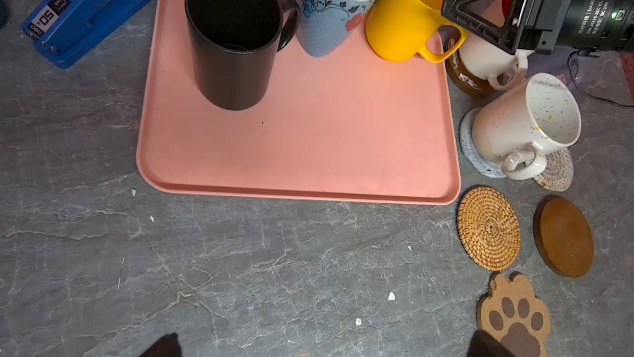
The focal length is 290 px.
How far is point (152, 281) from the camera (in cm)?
27.1
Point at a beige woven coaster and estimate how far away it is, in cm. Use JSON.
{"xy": [487, 220], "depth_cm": 40.5}
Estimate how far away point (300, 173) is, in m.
0.338
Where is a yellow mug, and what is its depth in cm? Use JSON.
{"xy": [403, 19], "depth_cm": 34.8}
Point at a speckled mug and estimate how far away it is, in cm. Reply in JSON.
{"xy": [528, 123], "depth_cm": 34.3}
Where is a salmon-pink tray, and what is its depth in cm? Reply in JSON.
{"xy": [348, 132], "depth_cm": 37.1}
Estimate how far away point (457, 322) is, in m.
0.359
